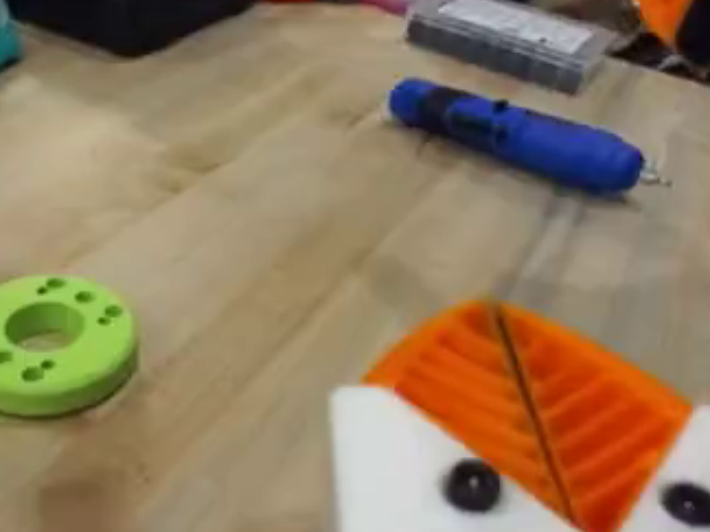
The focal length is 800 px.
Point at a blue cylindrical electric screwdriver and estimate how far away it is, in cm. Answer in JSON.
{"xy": [553, 147], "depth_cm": 60.2}
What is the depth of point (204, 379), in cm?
40.4
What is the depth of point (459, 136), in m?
0.65
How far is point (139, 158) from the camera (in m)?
0.57
